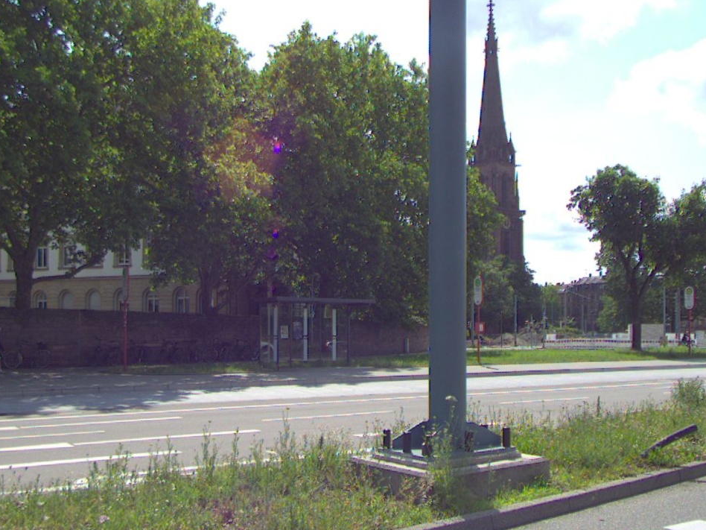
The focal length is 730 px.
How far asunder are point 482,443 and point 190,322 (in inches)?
1141

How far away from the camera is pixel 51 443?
30.2 ft

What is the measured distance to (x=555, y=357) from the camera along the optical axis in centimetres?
3264

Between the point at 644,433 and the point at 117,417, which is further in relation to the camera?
the point at 117,417

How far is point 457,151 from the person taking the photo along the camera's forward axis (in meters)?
6.65

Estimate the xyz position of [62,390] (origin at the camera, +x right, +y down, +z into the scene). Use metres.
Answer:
(-7.42, 3.09, 17.94)

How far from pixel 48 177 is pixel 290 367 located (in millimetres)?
10263

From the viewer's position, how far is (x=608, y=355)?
34715 millimetres

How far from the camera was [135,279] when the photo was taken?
197 feet

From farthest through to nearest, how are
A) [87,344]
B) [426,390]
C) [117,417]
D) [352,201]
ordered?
[352,201] > [87,344] > [117,417] > [426,390]

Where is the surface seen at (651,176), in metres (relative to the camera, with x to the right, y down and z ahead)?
(17.50, -4.95, 46.29)

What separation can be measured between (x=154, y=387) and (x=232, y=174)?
34.2 feet

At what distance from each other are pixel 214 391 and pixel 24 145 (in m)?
9.97

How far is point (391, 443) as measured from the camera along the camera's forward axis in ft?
21.2

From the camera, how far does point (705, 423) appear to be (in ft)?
30.3

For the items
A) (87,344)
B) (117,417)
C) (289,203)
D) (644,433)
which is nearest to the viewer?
(644,433)

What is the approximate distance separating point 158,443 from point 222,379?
40.9 feet

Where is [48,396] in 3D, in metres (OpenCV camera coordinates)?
(-7.38, 3.03, 16.95)

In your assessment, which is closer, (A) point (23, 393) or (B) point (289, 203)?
(A) point (23, 393)

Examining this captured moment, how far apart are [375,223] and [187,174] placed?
40.0 ft

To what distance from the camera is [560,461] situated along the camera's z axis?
723cm

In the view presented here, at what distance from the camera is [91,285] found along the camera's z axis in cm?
6168
